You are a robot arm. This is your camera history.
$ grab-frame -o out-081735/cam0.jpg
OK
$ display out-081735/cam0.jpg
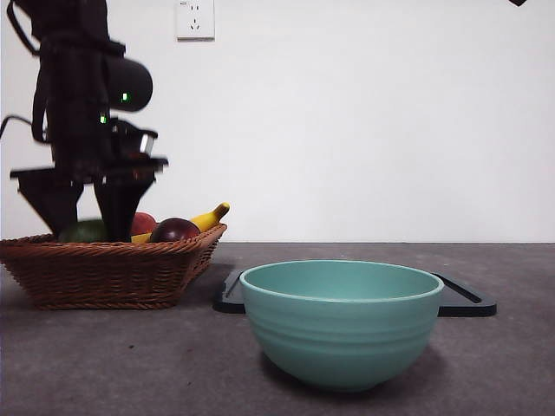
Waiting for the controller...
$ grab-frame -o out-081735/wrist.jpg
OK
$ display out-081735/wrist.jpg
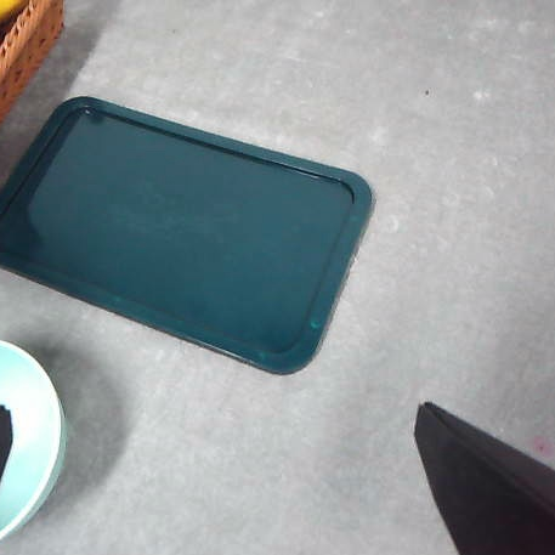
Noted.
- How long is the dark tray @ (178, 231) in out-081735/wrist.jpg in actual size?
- Approximately 27.5 centimeters.
